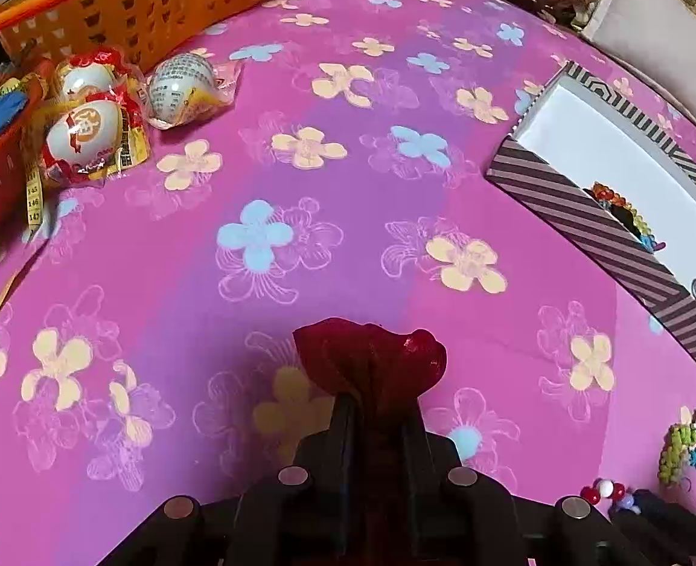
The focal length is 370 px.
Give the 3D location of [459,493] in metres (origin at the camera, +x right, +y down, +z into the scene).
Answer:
(0.023, 0.044, 0.067)

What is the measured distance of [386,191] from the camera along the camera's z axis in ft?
0.68

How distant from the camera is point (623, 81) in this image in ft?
1.26

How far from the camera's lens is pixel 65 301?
155 mm

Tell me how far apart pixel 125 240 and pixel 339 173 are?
0.12m

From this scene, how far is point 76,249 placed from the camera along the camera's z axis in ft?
0.56

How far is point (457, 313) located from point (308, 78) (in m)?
0.20

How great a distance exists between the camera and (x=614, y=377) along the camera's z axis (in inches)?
6.58

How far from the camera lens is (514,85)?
0.30 m

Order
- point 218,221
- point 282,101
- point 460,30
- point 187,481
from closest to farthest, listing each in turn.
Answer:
1. point 187,481
2. point 218,221
3. point 282,101
4. point 460,30

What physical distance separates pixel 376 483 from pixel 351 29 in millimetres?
380

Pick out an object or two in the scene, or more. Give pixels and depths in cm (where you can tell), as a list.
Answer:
- white pillow (656, 51)
- dark red cloth pouch (372, 356): 11.5 cm

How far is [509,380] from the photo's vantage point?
161mm

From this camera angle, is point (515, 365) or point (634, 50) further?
point (634, 50)

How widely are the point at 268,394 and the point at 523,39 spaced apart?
510mm

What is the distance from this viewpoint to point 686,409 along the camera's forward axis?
0.529 ft

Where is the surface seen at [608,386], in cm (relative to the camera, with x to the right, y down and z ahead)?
(14.5, 5.5, 16.4)
